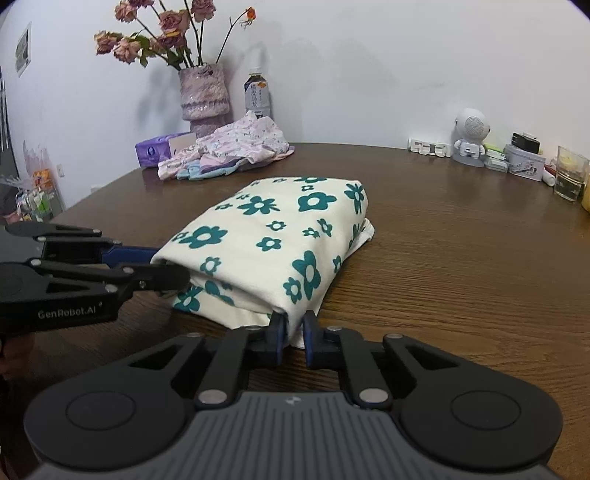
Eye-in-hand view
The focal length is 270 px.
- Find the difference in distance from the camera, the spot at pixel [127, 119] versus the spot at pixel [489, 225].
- ~57.0 cm
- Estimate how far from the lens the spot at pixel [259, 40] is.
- ~58.5 cm
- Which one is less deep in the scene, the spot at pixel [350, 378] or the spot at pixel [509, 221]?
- the spot at pixel [350, 378]
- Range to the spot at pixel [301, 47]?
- ~56.9 cm
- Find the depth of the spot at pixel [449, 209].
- ~33.0 cm
